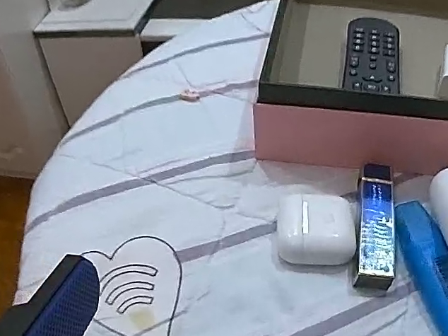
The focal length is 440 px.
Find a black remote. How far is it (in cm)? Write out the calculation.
Pixel: (371, 56)
Opposite edges: (343, 52), (399, 57)
Size in pixels = √((399 - 343)² + (57 - 52)²) = 56 px
Actual size ≈ 4.5 cm
Distance from the camera = focal length · actual size / size in pixels = 440 · 4.5 / 56 = 35.4 cm
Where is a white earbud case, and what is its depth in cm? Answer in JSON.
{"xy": [314, 230], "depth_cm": 22.2}
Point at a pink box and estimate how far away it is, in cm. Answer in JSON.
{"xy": [441, 138], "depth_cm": 24.9}
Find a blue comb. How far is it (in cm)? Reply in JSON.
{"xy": [438, 286], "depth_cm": 20.0}
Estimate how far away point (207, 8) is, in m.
1.077
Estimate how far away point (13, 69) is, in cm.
91.7
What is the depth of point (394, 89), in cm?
30.6
